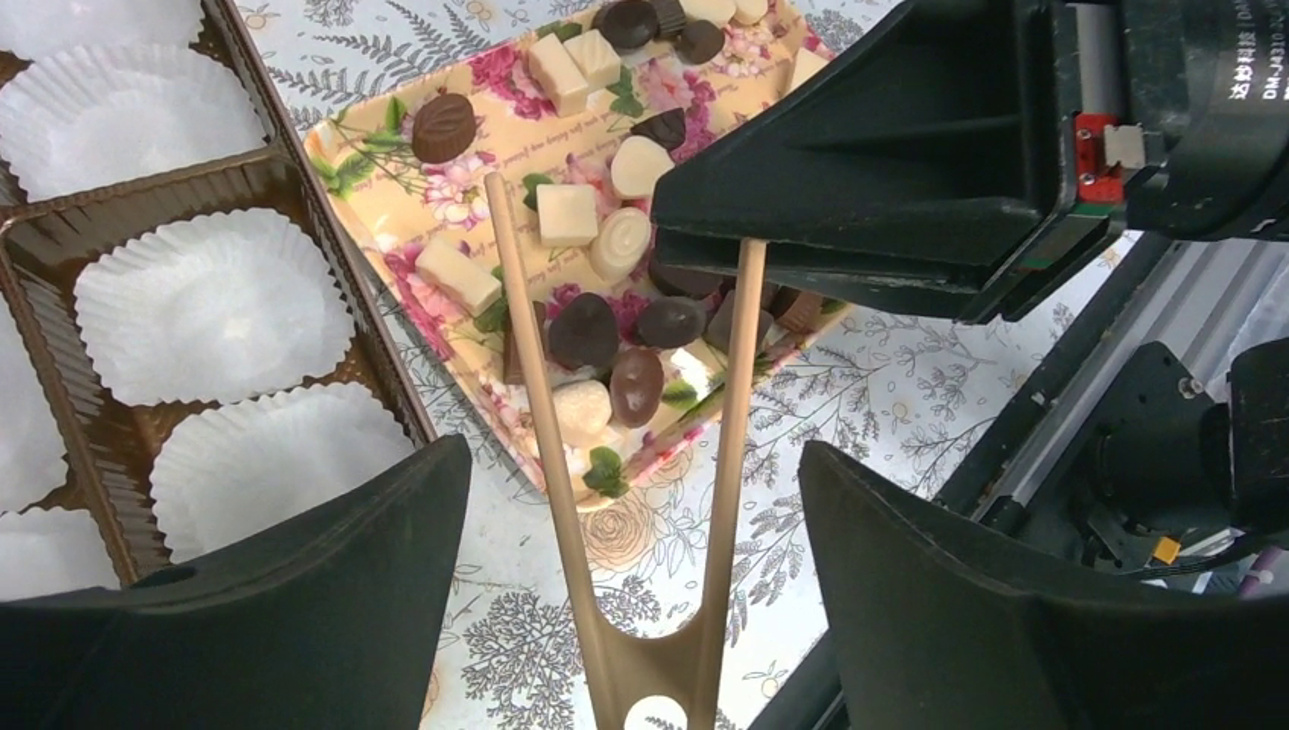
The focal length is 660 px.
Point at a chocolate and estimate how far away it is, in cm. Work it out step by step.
Location: (444, 128)
Endpoints: (444, 95), (444, 161)
Size in the image = 161 - 95 = 66 px
True size ~ 3.1 cm
Distance from the camera = focal length * true size / size in the image = 660 * 3.1 / 66 = 31.0 cm
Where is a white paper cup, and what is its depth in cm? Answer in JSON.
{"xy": [266, 455], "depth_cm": 25.4}
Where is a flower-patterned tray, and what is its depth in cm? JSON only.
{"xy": [400, 198], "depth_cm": 30.3}
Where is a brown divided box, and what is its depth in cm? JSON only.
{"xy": [60, 231], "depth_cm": 22.6}
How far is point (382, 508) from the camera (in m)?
0.10
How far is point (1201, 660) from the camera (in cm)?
4.7
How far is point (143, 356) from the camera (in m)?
0.25
